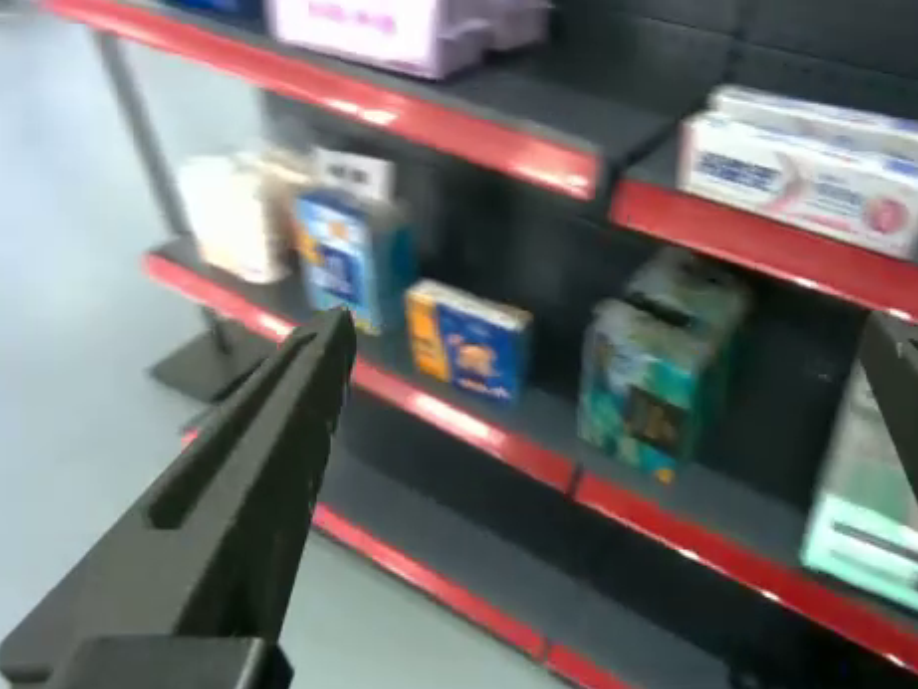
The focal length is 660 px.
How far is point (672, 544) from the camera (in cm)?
76.2
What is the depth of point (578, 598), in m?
1.049
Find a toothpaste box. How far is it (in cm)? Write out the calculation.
Pixel: (857, 198)
Edges: (799, 226), (820, 143)
Span in pixels = sqrt((820 - 799)^2 + (226 - 143)^2) = 86 px
Actual span ≈ 6.3 cm
Depth = focal length * actual span / span in pixels = 660 * 6.3 / 86 = 48.3 cm
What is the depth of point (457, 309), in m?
0.815
